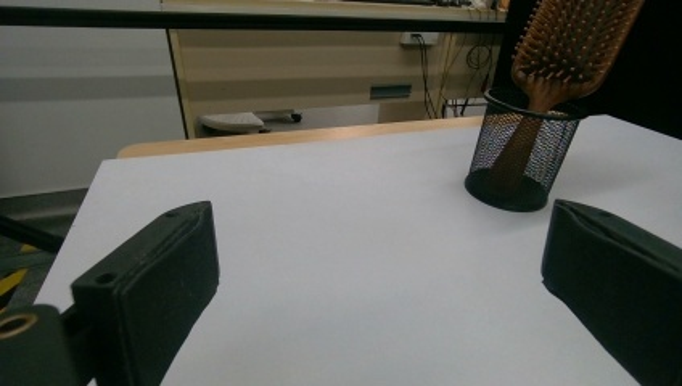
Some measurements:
Is point (163,224) more remote from the camera than point (544,190)? Write 1 for yes and 0 for no. -> 0
What's the range from the camera to point (544,31)? -> approx. 332 millimetres
From where the camera is, is point (81,58) the more distant one compared to point (71,254)? Write 1 for yes and 0 for no. -> 1
How far away from the viewer does point (41,209) sit? -> approx. 1305 millimetres
What's the as-the-crow-flies distance from point (544,190) to point (81,58)? -> approx. 1377 millimetres
How far off is point (354,164) from whoever took this picture? -> approx. 408 millimetres
Calculate the distance from point (544,31) to point (71,254). -> approx. 447 millimetres
